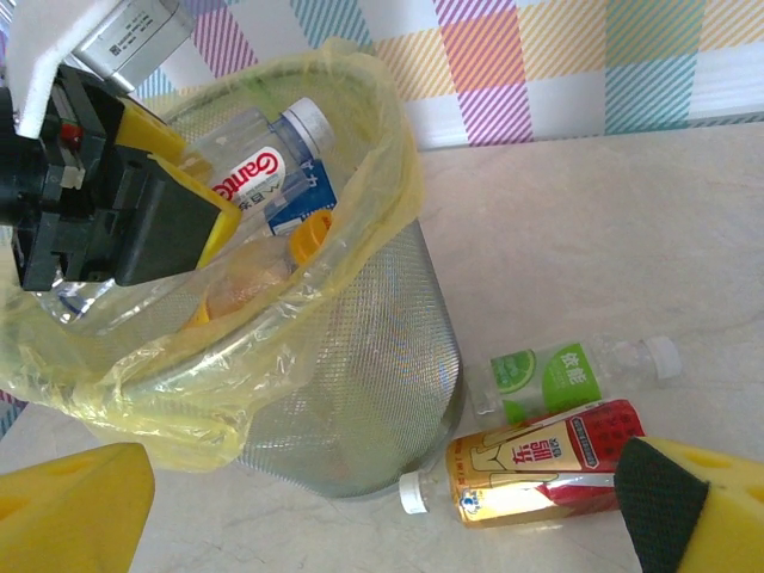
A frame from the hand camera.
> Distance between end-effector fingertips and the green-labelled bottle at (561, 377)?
302mm
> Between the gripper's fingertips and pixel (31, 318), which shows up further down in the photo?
the gripper's fingertips
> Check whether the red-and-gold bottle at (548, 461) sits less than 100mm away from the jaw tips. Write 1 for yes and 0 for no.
0
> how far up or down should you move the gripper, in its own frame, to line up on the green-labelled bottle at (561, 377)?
147mm down
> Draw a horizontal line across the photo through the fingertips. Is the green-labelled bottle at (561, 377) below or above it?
above
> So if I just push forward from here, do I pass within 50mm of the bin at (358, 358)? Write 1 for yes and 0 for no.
0
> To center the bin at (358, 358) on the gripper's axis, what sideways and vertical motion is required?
12mm left and 76mm down
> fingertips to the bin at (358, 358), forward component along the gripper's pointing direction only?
146mm
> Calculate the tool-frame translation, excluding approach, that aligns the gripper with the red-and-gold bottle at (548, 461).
115mm right and 174mm down
